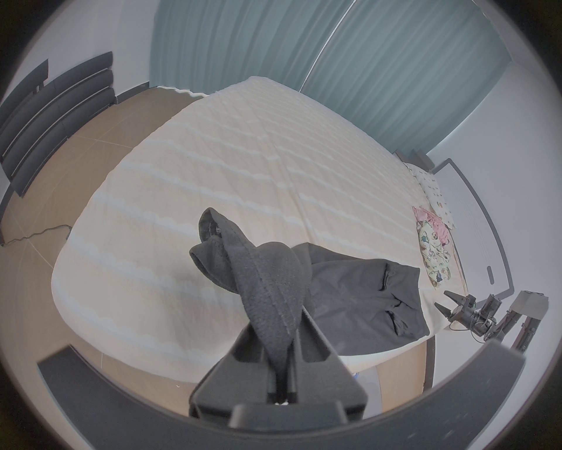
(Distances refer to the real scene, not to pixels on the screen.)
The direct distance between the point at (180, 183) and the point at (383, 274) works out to 15.3 in.
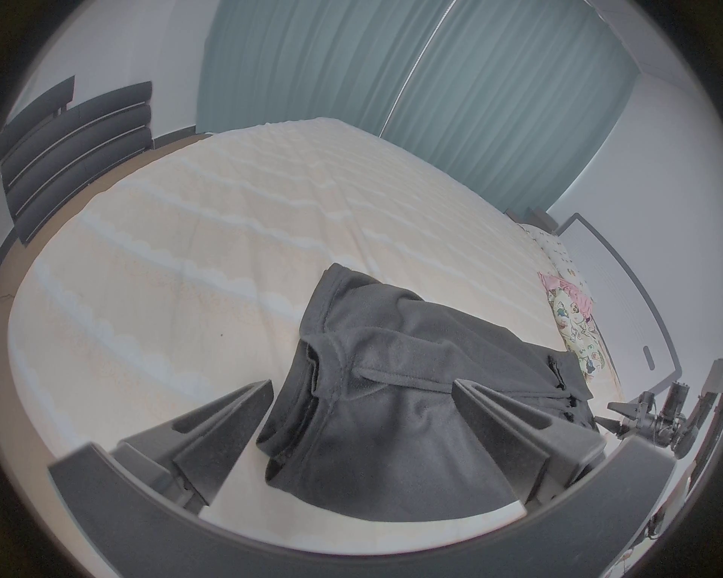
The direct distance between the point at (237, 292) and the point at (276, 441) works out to 4.2 in.
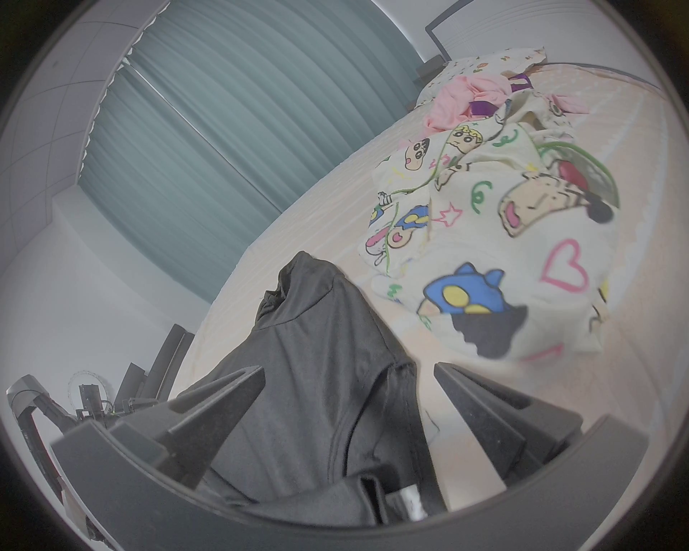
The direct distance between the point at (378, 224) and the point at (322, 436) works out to 7.6 in.
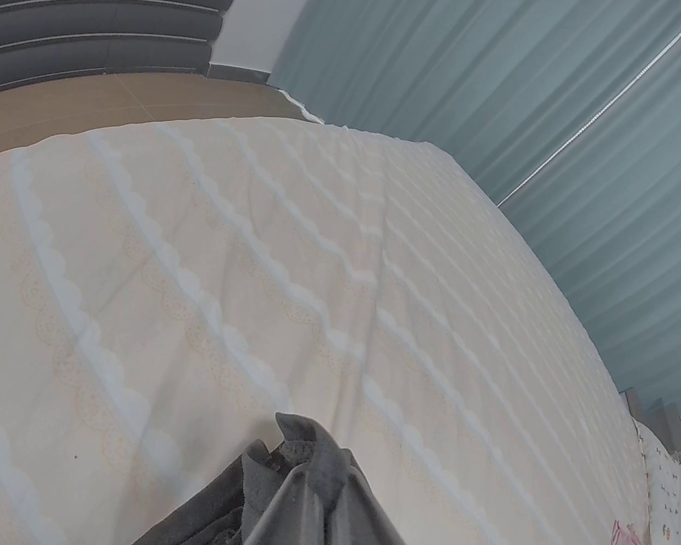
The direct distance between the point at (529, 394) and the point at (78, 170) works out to 23.9 in.
